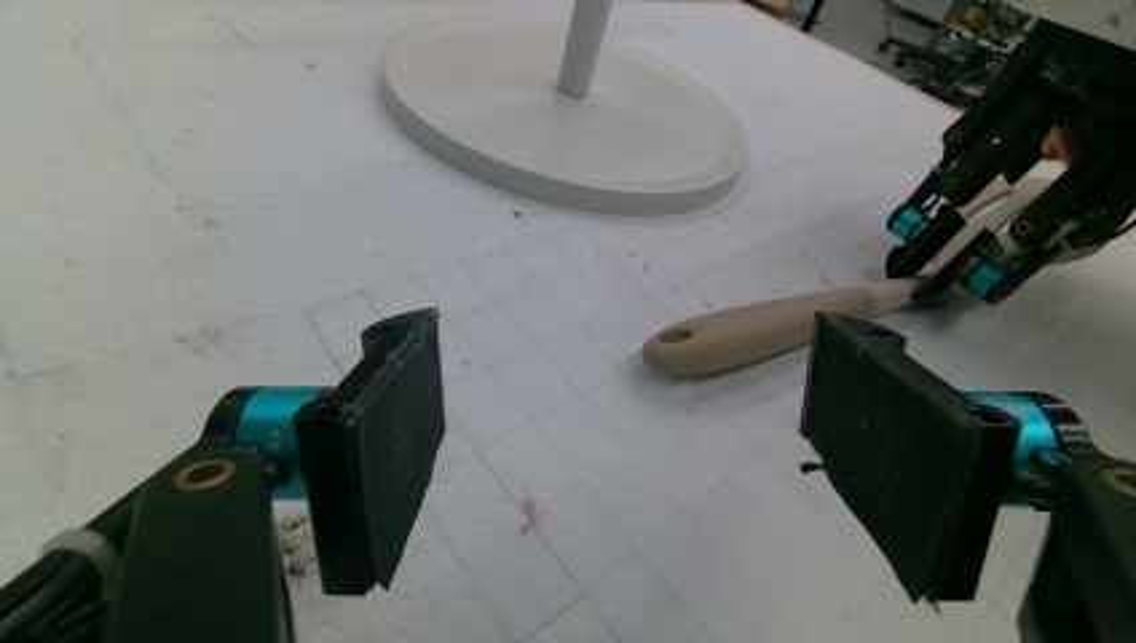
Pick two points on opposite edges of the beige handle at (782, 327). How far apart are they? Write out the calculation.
True span ≈ 1.8 cm
Edges: (776, 302), (788, 349)
Span in pixels = √((788 − 776)² + (349 − 302)²) = 49 px
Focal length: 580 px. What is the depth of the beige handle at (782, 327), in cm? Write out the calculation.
Depth = focal length × true span / span in pixels = 580 × 1.8 / 49 = 21.3 cm
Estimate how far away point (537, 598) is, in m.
0.139
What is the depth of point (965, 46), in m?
3.128
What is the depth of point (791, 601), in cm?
15.3
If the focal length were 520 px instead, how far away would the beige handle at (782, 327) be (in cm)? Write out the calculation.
Depth = focal length × true span / span in pixels = 520 × 1.8 / 49 = 19.1 cm
